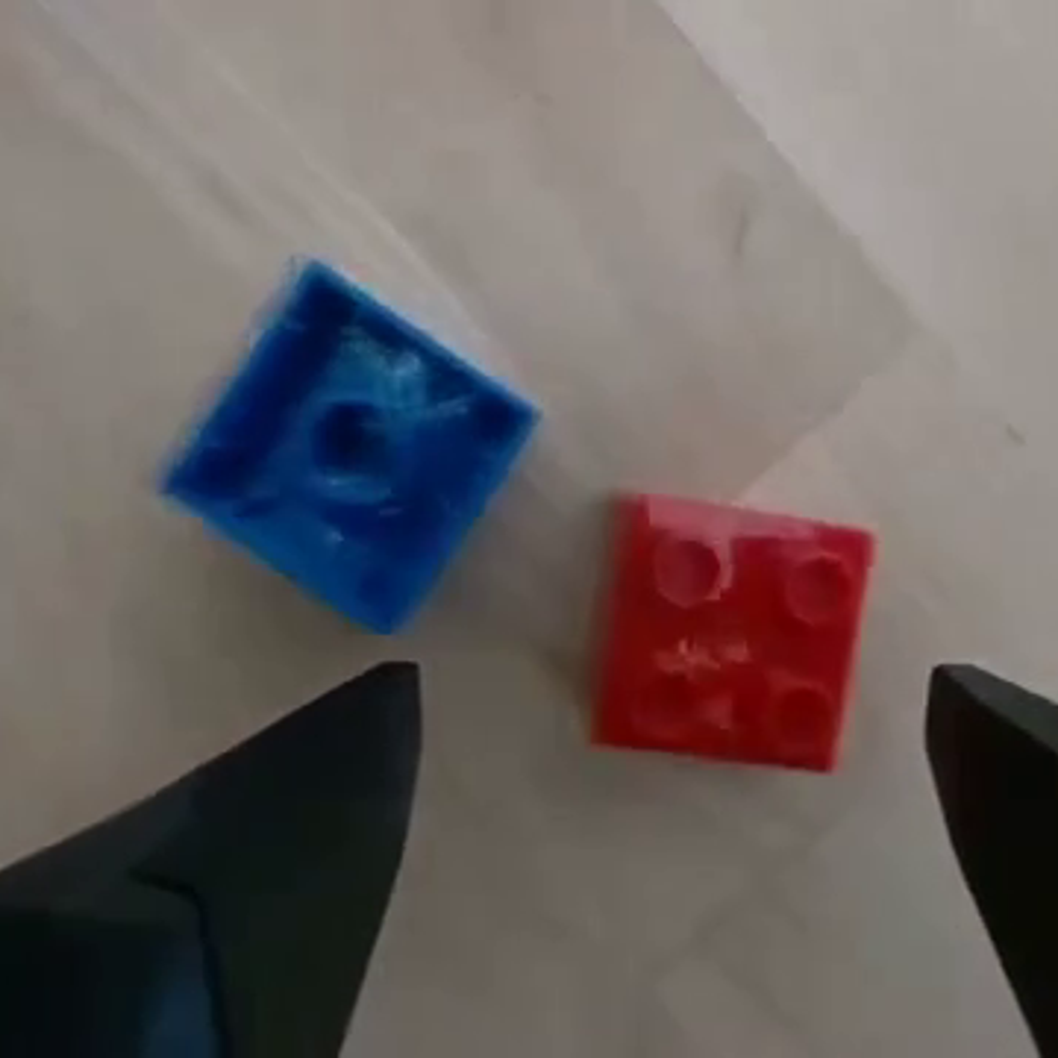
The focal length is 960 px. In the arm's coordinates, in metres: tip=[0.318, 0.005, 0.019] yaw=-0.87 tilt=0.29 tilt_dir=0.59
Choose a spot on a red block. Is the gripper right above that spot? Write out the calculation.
Red block: pixel (733, 636)
Spot straight below the gripper: (669, 679)
Error right in the image ≈ 0.007 m
Error up in the image ≈ 0.006 m
Image right, in the arm's axes = (cos(yaw), sin(yaw)) = (cos(-0.87), sin(-0.87)) = (0.645, -0.764)
Image up, in the arm's axes = (-sin(yaw), cos(yaw)) = (0.764, 0.645)
Move = error right × image right + error up × image up = 0.007 × (0.645, -0.764) + 0.006 × (0.764, 0.645) = (0.009, -0.001) m
Target = tip + move = (0.318, 0.005) + (0.009, -0.001) = (0.327, 0.004) m
Length of the move = √(0.009² + (-0.001)²) = 0.009 m
Lined up (within 0.02 m)? 0.009 < 0.02, so yes
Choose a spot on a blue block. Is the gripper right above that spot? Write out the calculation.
Blue block: pixel (348, 445)
Spot straight below the gripper: (669, 679)
Error right in the image ≈ -0.039 m
Error up in the image ≈ 0.029 m
Image right, in the arm's axes = (cos(yaw), sin(yaw)) = (cos(-0.87), sin(-0.87)) = (0.645, -0.764)
Image up, in the arm's axes = (-sin(yaw), cos(yaw)) = (0.764, 0.645)
Move = error right × image right + error up × image up = -0.039 × (0.645, -0.764) + 0.029 × (0.764, 0.645) = (-0.003, 0.049) m
Target = tip + move = (0.318, 0.005) + (-0.003, 0.049) = (0.315, 0.054) m
Length of the move = √((-0.003)² + 0.049²) = 0.049 m
Lined up (within 0.02 m)? 0.049 ≥ 0.02, so no
